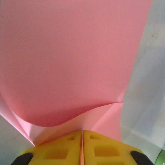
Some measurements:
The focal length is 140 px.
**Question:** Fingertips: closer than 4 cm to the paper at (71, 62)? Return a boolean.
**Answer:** False

